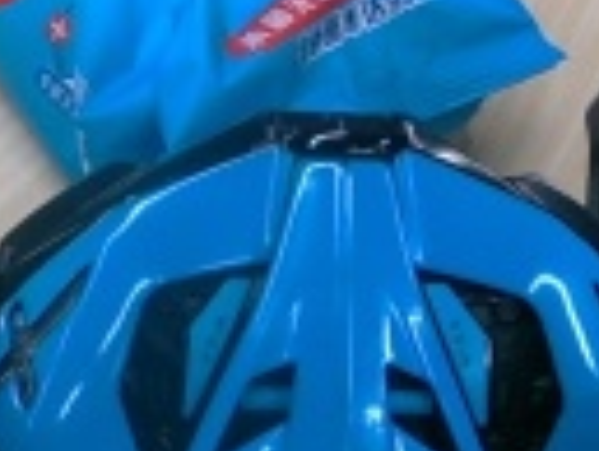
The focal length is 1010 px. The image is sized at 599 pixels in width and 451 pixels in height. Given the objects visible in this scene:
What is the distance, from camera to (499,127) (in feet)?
0.93

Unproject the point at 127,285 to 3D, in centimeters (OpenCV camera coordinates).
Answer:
(-1.4, 0.5, 8.0)

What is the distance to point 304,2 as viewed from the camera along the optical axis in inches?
8.61

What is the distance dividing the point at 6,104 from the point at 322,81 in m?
0.08

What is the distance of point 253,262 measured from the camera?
3.13 inches

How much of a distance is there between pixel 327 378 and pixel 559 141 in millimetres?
223

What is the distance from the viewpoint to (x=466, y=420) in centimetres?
7.6

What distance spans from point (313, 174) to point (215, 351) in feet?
0.06

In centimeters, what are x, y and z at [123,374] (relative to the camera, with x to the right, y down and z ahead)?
(-1.4, 1.1, 7.7)

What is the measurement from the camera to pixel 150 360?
77 mm

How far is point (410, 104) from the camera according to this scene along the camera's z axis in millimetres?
230

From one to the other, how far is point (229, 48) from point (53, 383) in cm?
13.7

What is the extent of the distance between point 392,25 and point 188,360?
0.550ft

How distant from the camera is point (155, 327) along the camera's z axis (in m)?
0.08

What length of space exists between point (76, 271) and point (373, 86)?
15.2 centimetres

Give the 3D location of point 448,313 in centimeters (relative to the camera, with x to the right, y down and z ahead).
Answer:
(1.1, 0.7, 7.8)

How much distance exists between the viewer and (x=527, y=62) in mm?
246

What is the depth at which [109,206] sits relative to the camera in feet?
0.28
